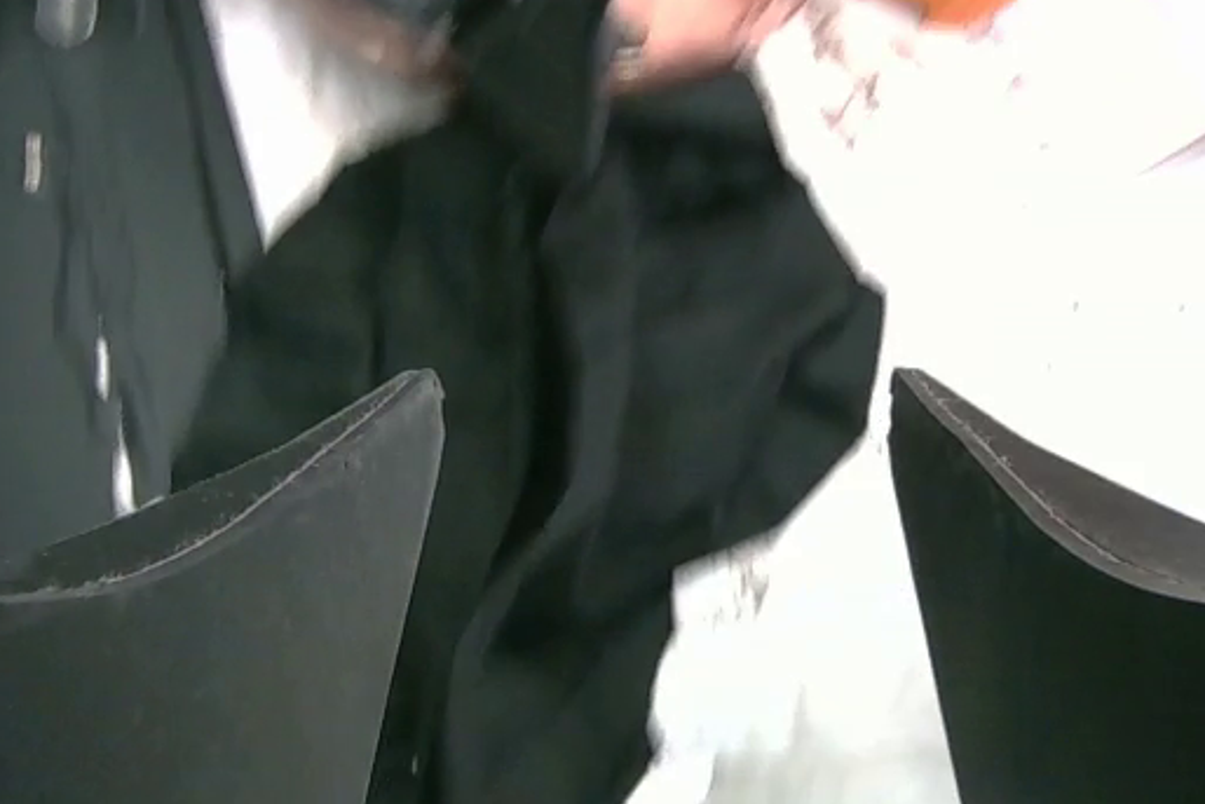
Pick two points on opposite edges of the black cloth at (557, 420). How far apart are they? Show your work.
Physical span ≈ 28.9 cm
Opposite edges: (327, 194), (696, 557)
Span in the image = sqrt((696 - 327)^2 + (557 - 194)^2) = 518 px
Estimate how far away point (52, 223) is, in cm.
47.5
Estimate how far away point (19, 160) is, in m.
0.479
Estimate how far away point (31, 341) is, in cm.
45.4
